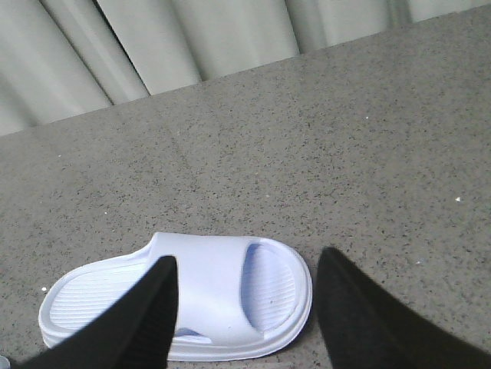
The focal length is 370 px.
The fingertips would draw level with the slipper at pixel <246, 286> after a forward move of 14 centimetres.
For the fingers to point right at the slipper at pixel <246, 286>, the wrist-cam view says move down.
